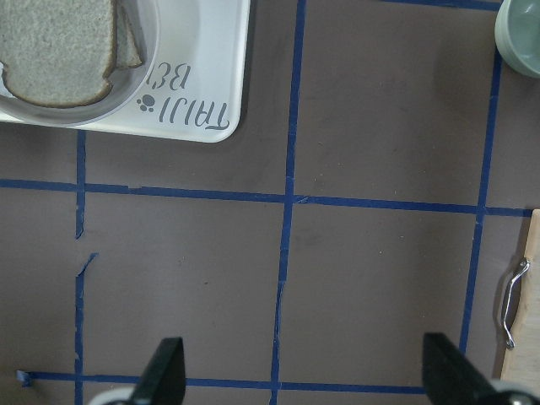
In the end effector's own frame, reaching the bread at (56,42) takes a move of 21.4 cm left, 18.4 cm up and 22.8 cm forward.
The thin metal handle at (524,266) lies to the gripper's right.
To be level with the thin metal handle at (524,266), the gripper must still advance 32.1 cm.
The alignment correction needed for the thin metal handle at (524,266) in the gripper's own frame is 30.0 cm right and 5.7 cm down.
